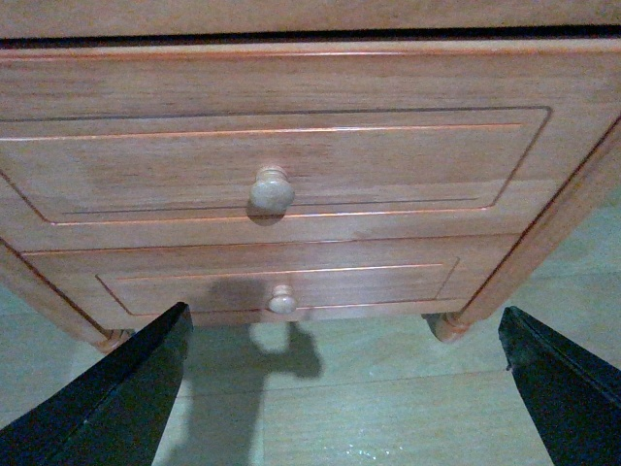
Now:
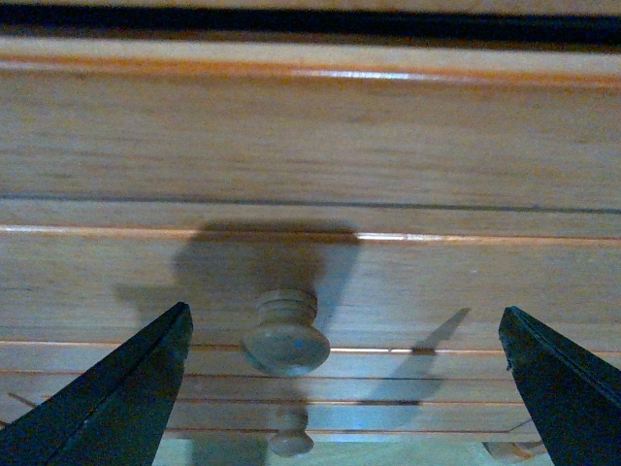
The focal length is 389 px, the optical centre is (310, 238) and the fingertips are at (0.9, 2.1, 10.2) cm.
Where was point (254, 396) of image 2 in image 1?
[257, 267]
